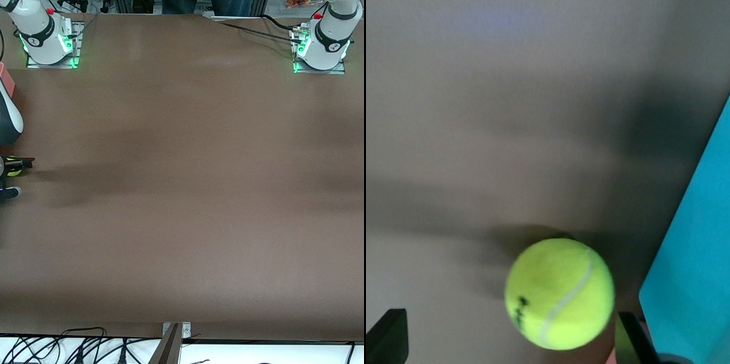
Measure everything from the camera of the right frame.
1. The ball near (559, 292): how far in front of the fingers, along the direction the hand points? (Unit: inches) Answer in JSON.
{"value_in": 0.9}
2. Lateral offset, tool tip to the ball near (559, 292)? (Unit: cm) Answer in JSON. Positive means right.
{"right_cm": 2.3}
